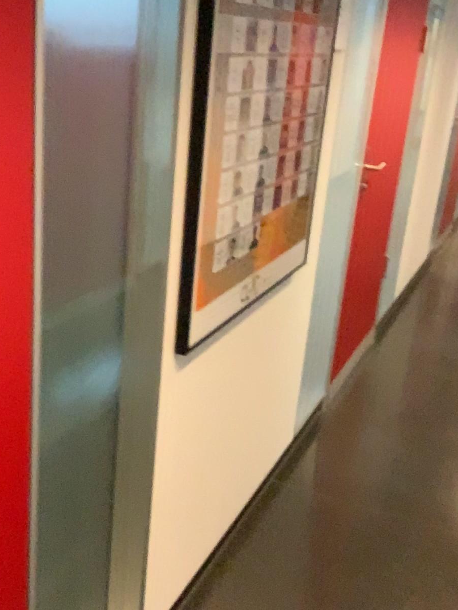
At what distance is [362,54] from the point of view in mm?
2814

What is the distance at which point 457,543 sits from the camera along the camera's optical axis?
2664 millimetres

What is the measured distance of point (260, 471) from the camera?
2797 mm

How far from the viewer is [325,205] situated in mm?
2893

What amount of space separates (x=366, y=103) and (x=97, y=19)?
1.81m

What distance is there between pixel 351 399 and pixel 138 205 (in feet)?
7.58

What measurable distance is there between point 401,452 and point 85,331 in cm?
195

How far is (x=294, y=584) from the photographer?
2.39 metres

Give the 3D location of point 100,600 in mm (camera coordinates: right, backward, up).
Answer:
(-310, -1975, -717)

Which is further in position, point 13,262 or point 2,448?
point 2,448

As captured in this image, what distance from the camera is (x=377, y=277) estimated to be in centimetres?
427

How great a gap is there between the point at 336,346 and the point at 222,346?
1670 millimetres

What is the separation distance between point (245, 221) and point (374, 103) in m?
1.52

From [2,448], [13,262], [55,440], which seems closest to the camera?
[13,262]

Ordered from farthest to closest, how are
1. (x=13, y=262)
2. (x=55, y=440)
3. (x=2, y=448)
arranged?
(x=55, y=440) > (x=2, y=448) > (x=13, y=262)

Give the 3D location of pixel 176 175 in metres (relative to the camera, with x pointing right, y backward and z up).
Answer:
(-0.10, -1.64, 0.26)

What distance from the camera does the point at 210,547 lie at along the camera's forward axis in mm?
2446

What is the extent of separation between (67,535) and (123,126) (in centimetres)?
90

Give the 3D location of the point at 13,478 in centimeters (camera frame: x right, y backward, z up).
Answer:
(-34, -129, -28)

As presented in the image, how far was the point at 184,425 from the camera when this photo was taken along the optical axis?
198cm

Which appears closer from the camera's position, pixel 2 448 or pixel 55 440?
pixel 2 448

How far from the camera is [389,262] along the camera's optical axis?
4637mm
